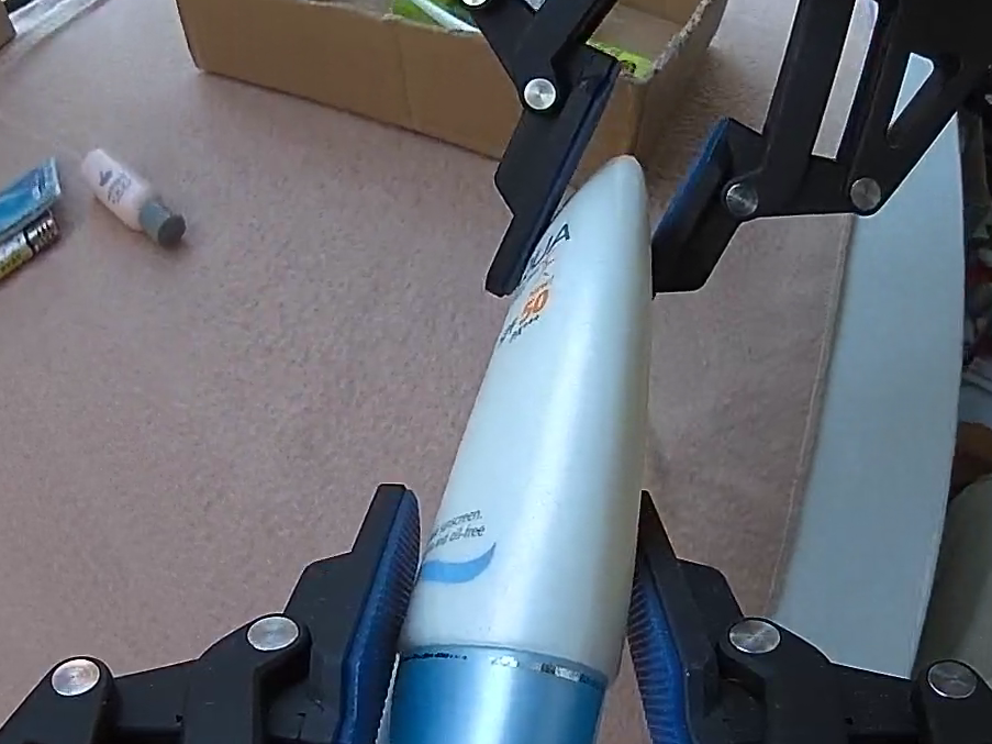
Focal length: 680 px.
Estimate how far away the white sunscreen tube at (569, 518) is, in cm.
10.5
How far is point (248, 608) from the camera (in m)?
0.187
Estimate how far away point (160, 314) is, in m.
0.247
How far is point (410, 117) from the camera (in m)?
0.297
